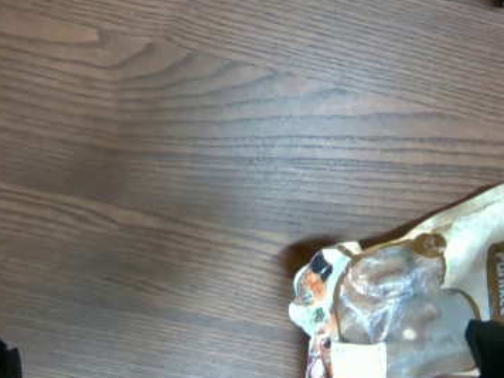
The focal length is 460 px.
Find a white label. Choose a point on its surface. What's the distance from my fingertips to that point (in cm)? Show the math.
Where the fingertips would meet: pixel (230, 364), depth ≈ 9.5 cm
White label: pixel (356, 360), depth ≈ 33.1 cm
Ahead = object depth − fingertip depth = 33.1 − 9.5 = 23.6 cm
Right of the fingertips ≈ 8.8 cm
Down from the fingertips ≈ 8.1 cm
Distance = √(ahead² + right² + down²) = √(23.6² + 8.8² + 8.1²) = 26.5 cm
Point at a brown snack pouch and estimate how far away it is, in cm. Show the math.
Pixel: (391, 298)
Edge pixels: (402, 237), (443, 372)
Apparent span = √((443 − 402)² + (372 − 237)²) = 141 px
Actual span ≈ 10.7 cm
Distance from the camera = focal length × actual span / apparent span = 460 × 10.7 / 141 = 34.9 cm
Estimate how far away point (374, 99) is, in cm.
34.9
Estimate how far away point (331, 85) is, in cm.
34.6
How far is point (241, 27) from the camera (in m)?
0.337
